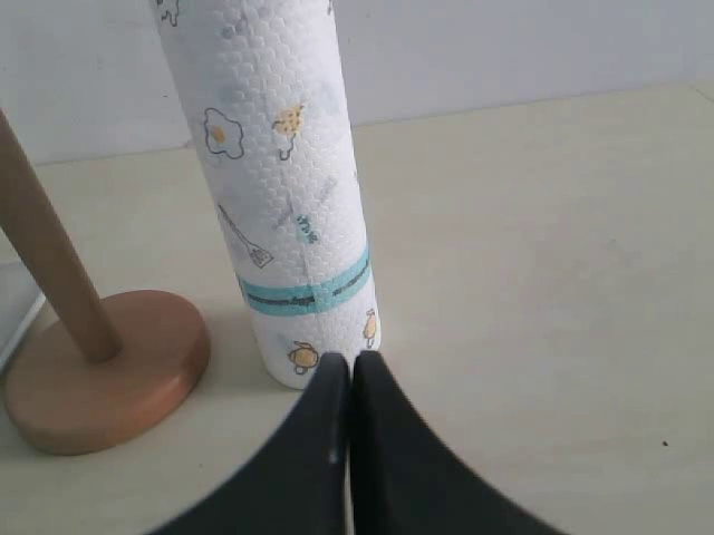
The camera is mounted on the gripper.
(1) How far does the paper towel roll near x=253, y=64 sit to either side of the jaws?
Solution: Laterally, the paper towel roll lies away from the gripper tips by 4.1 cm left.
(2) How far should the end effector advance along its axis to be level with the paper towel roll?
Solution: In the gripper's forward direction, the gap from the tips to the paper towel roll measures 14.6 cm.
(3) Which way, up or down in its own camera frame, should the end effector shift to point directly at the paper towel roll?
Solution: Going by the hand-eye camera, the hand must shift toward the paper towel roll up.
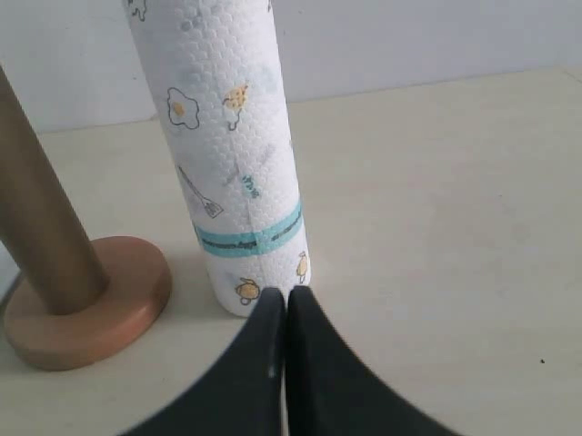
(4) How far does the paper towel roll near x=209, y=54 sit to either side of the jaws?
Solution: Laterally, the paper towel roll lies away from the gripper tips by 4.0 cm left.
(5) How far should the end effector advance along its axis to be level with the paper towel roll?
Solution: In the gripper's forward direction, the gap from the tips to the paper towel roll measures 14.6 cm.
(6) Which way, up or down in its own camera frame, should the end effector shift to point directly at the paper towel roll?
Solution: Going by the hand-eye camera, the hand must shift toward the paper towel roll up.
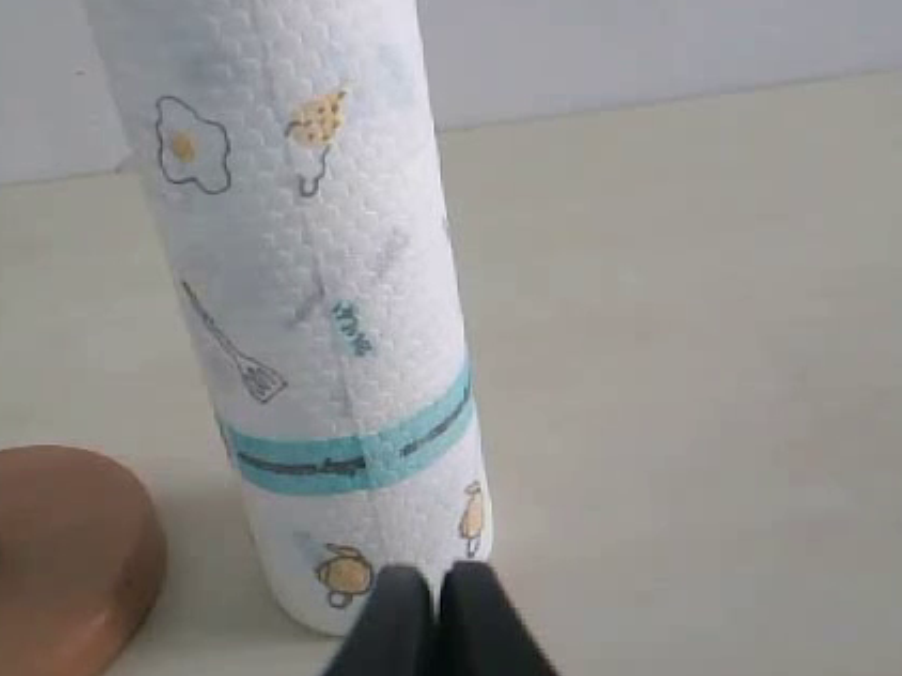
(7) How far does the paper towel roll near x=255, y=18 sit to either side of the jaws?
Solution: Laterally, the paper towel roll lies away from the gripper tips by 4.0 cm left.
(8) How far should the end effector advance along its axis to be level with the paper towel roll?
Solution: In the gripper's forward direction, the gap from the tips to the paper towel roll measures 14.6 cm.
(9) Which way, up or down in its own camera frame, should the end effector shift to point directly at the paper towel roll?
Solution: Going by the hand-eye camera, the hand must shift toward the paper towel roll up.
